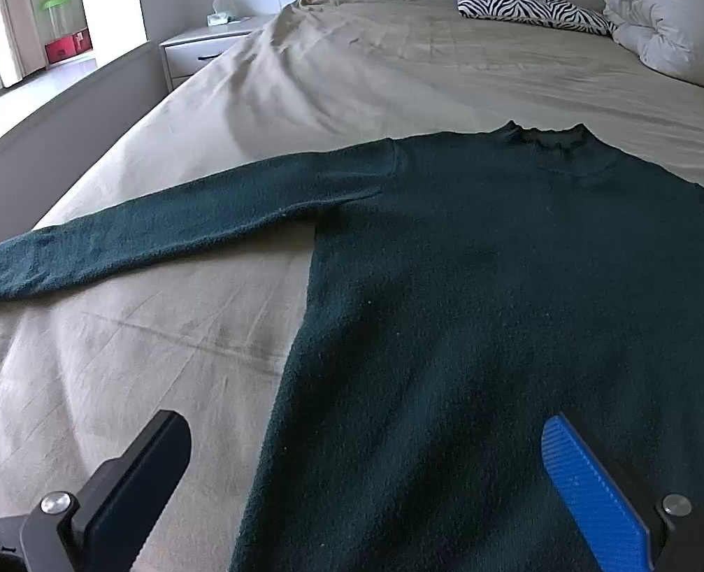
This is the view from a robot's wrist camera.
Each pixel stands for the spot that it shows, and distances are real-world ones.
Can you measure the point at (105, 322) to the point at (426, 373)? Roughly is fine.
Approximately 0.25 m.

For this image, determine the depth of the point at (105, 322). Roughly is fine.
Approximately 0.30 m.

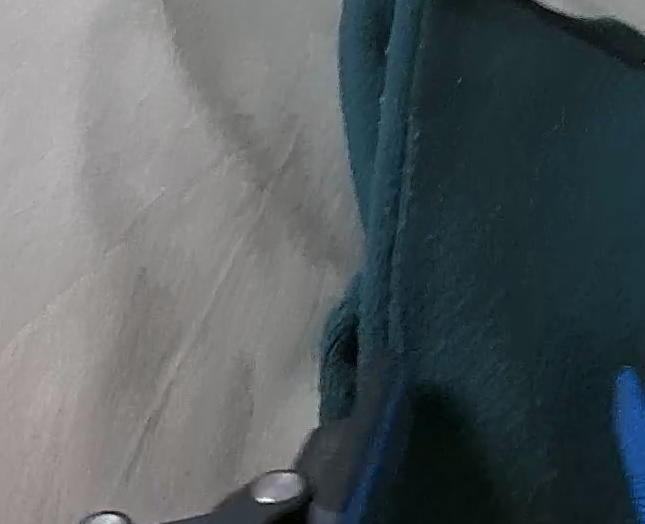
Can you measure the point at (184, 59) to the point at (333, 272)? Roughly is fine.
Approximately 0.09 m.

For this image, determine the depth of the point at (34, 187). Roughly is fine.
Approximately 0.16 m.

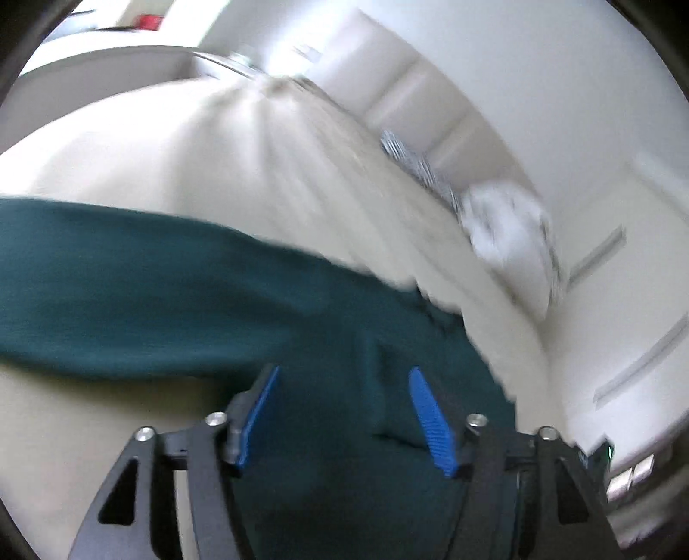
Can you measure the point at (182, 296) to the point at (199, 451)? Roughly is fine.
Approximately 0.11 m.

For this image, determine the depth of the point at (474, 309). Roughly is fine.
Approximately 0.59 m.

